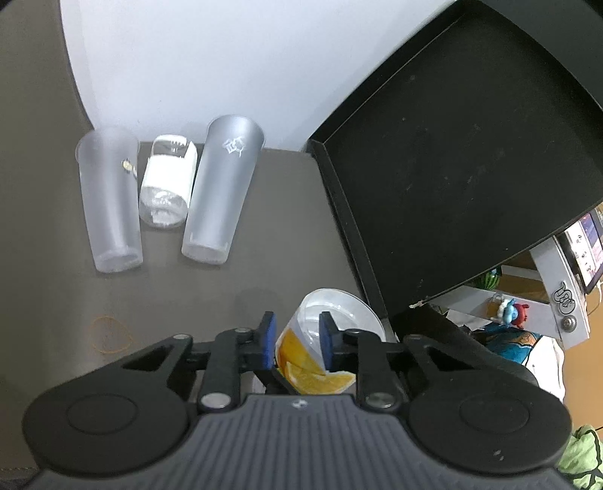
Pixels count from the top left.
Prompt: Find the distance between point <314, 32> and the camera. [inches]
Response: Somewhere near 12.4 inches.

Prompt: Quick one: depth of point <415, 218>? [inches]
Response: 14.3 inches, roughly.

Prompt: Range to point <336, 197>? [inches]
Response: Its depth is about 18.3 inches.

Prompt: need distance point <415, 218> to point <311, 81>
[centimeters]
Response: Approximately 27.3 centimeters.

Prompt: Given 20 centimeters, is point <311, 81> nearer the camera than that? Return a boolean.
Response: False

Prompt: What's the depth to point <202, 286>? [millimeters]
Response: 303 millimeters, roughly.

